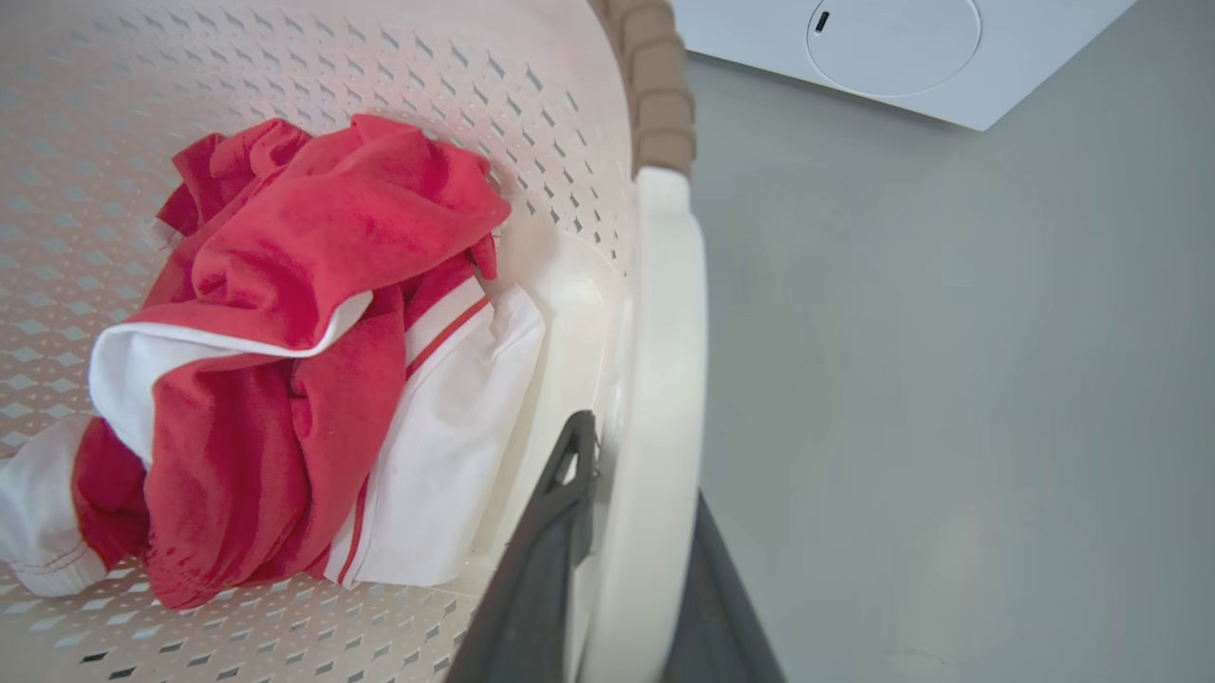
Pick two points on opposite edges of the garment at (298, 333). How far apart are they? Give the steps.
True span: about 18.1 cm
Endpoints: (200, 603), (377, 117)
Span in the image = sqrt((377 - 200)^2 + (603 - 117)^2) = 517 px
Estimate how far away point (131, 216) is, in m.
0.200
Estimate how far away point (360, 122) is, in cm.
15.9
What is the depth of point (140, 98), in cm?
17.3
